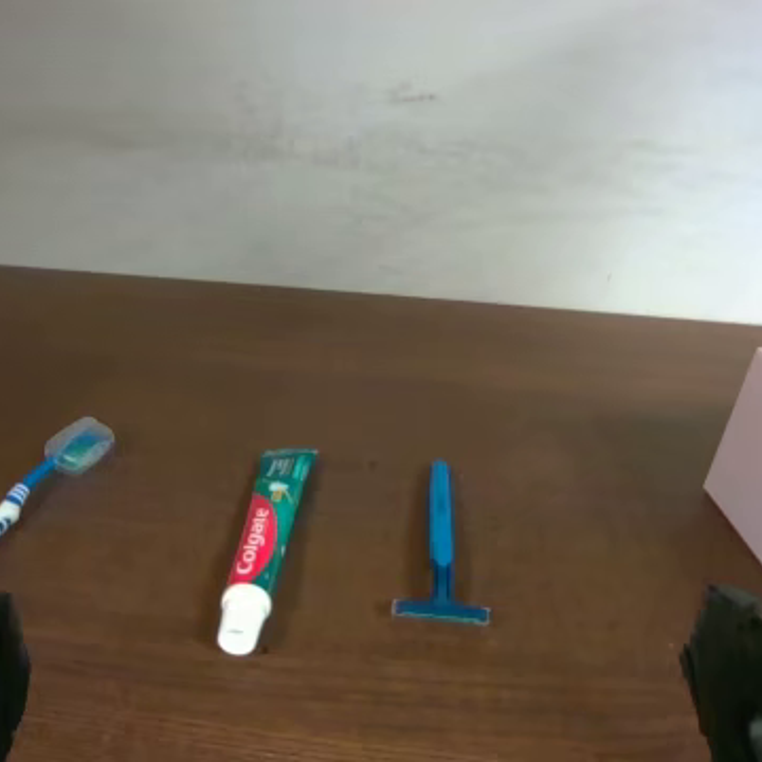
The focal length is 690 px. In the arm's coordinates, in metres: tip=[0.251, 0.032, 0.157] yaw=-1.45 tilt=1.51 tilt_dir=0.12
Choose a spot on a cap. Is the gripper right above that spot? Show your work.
Cap: pixel (246, 604)
Where the gripper would land: below the picture
Error right in the picture ≈ -0.041 m
Error up in the picture ≈ 0.136 m
Picture right, in the arm's axes = (cos(yaw), sin(yaw)) = (cos(-1.45), sin(-1.45)) = (0.121, -0.993)
Picture up, in the arm's axes = (-sin(yaw), cos(yaw)) = (0.993, 0.121)
Move = error right · picture right + error up · picture up = -0.041 · (0.121, -0.993) + 0.136 · (0.993, 0.121) = (0.130, 0.057) m
New position = tip + move = (0.251, 0.032) + (0.130, 0.057) = (0.381, 0.089) m
Distance to move = √(0.130² + 0.057²) = 0.142 m
Lined up (within 0.02 m)? 0.142 ≥ 0.02, so no
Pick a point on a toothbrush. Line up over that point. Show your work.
Toothbrush: pixel (81, 443)
Where the gripper would land: below the picture
Error right in the picture ≈ -0.153 m
Error up in the picture ≈ 0.255 m
Picture right, in the arm's axes = (cos(yaw), sin(yaw)) = (cos(-1.45), sin(-1.45)) = (0.121, -0.993)
Picture up, in the arm's axes = (-sin(yaw), cos(yaw)) = (0.993, 0.121)
Move = error right · picture right + error up · picture up = -0.153 · (0.121, -0.993) + 0.255 · (0.993, 0.121) = (0.235, 0.183) m
New position = tip + move = (0.251, 0.032) + (0.235, 0.183) = (0.486, 0.215) m
Distance to move = √(0.235² + 0.183²) = 0.298 m
Lined up to begin with (within 0.02 m)? 0.298 ≥ 0.02, so no
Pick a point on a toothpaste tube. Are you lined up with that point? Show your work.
Toothpaste tube: pixel (284, 466)
Where the gripper would land: below the picture
Error right in the picture ≈ -0.036 m
Error up in the picture ≈ 0.239 m
Picture right, in the arm's axes = (cos(yaw), sin(yaw)) = (cos(-1.45), sin(-1.45)) = (0.121, -0.993)
Picture up, in the arm's axes = (-sin(yaw), cos(yaw)) = (0.993, 0.121)
Move = error right · picture right + error up · picture up = -0.036 · (0.121, -0.993) + 0.239 · (0.993, 0.121) = (0.233, 0.065) m
New position = tip + move = (0.251, 0.032) + (0.233, 0.065) = (0.484, 0.097) m
Distance to move = √(0.233² + 0.065²) = 0.242 m
Lined up (within 0.02 m)? 0.242 ≥ 0.02, so no
